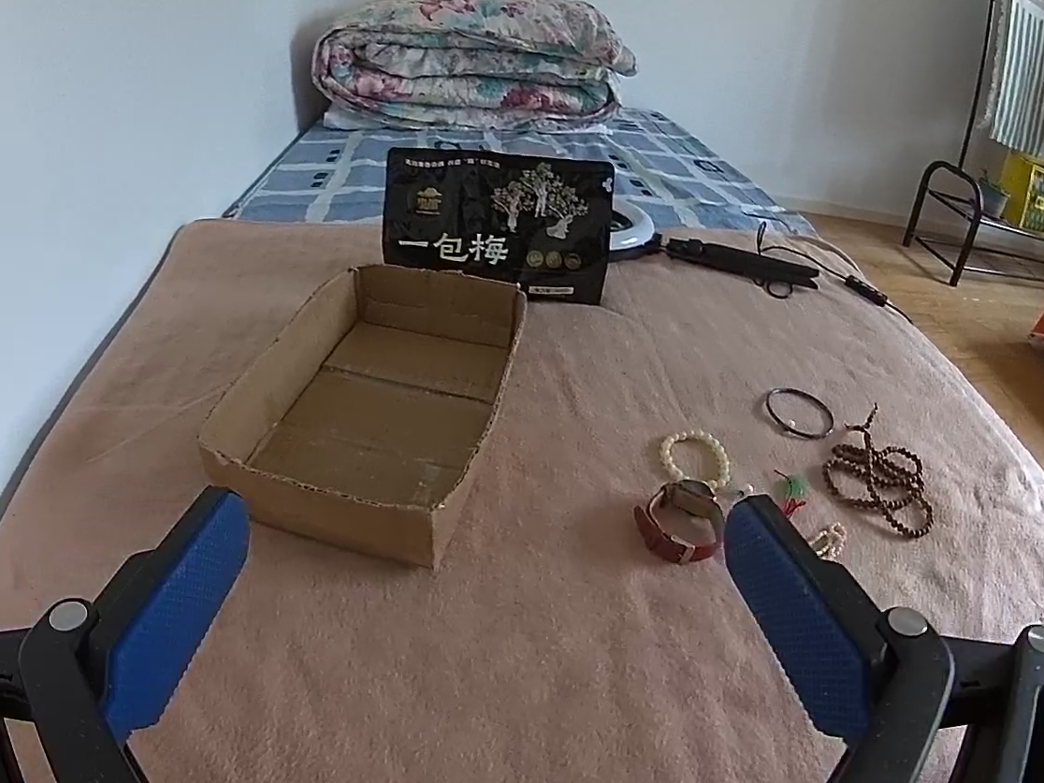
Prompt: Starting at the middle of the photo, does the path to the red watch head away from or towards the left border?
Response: away from

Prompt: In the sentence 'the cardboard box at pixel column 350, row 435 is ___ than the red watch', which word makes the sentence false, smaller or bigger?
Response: smaller

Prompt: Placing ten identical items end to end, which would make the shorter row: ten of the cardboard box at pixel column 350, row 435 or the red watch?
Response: the red watch

